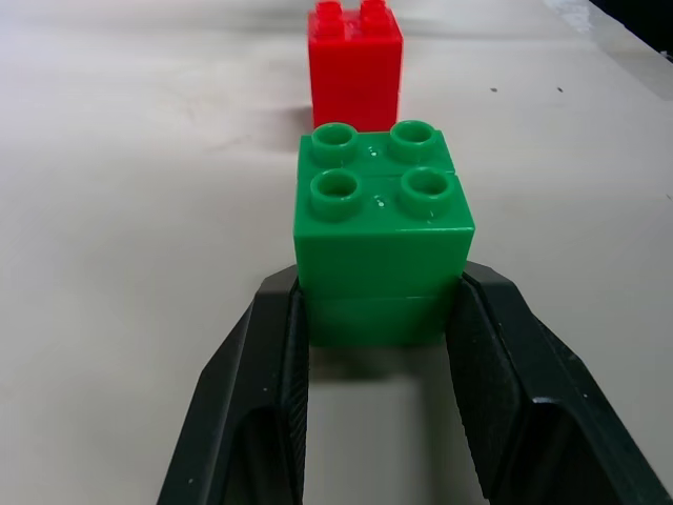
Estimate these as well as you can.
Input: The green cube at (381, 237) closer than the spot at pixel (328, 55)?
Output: Yep.
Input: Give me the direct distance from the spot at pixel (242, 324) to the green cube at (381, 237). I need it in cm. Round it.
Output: Roughly 3 cm.
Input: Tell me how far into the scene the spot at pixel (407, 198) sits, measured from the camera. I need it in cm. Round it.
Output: Roughly 7 cm.
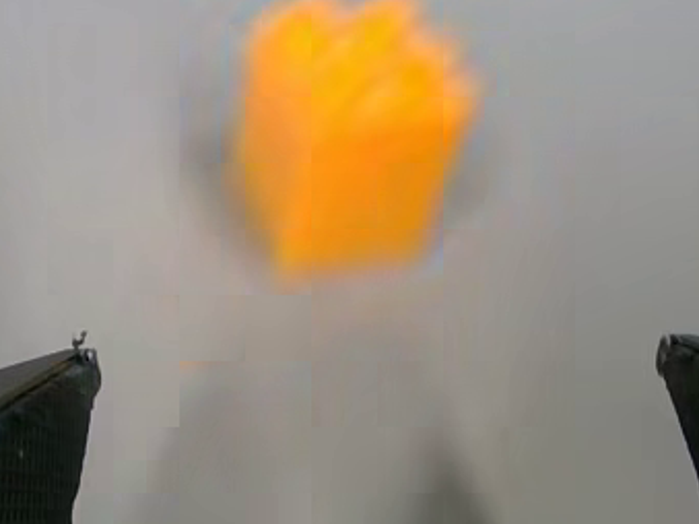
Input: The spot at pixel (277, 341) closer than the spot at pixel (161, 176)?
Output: Yep.
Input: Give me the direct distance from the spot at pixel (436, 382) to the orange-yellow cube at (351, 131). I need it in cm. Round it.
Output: Roughly 5 cm.
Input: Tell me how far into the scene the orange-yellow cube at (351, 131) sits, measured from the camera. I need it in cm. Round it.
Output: Roughly 14 cm.
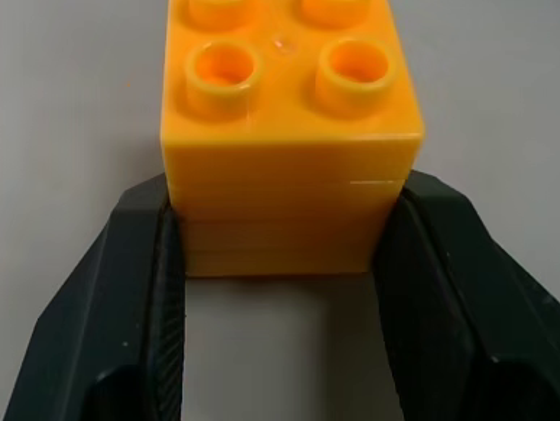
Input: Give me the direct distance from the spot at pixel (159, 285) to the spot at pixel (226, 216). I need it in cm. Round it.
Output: Roughly 2 cm.
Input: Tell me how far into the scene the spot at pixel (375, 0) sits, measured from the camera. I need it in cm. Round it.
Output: Roughly 9 cm.
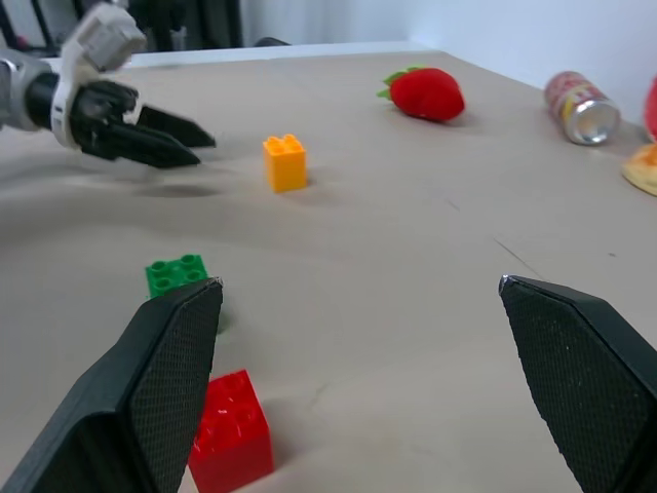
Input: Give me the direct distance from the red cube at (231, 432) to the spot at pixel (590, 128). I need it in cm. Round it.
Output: Roughly 52 cm.
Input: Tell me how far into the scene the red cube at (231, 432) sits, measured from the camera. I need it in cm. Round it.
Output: Roughly 15 cm.
